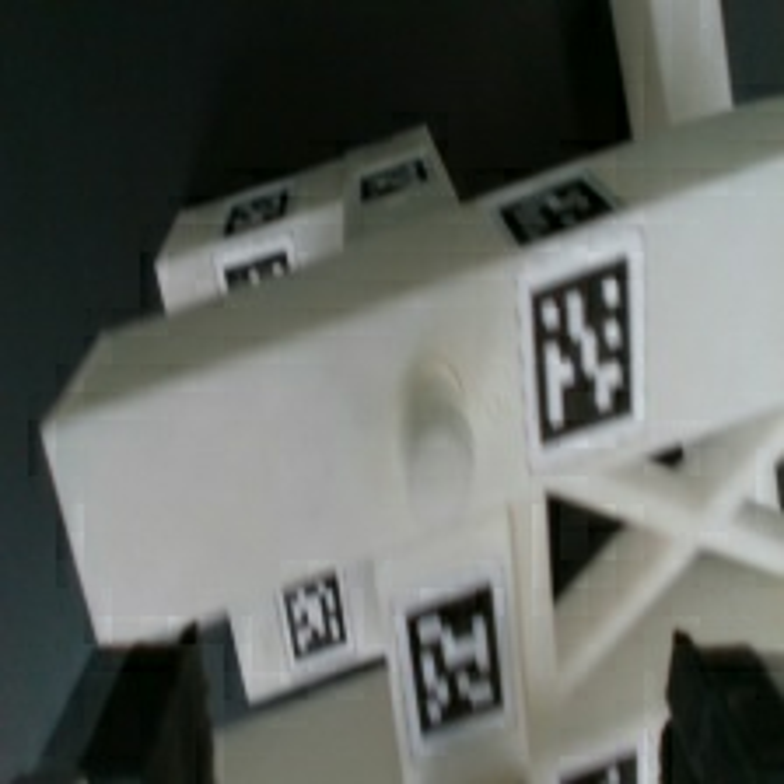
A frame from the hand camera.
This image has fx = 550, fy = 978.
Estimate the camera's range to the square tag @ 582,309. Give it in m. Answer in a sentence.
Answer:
The square tag @ 582,309 sits 0.11 m from the camera.
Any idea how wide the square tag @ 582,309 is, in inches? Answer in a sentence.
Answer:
To fit around the square tag @ 582,309, the fingers should spread 1 in.
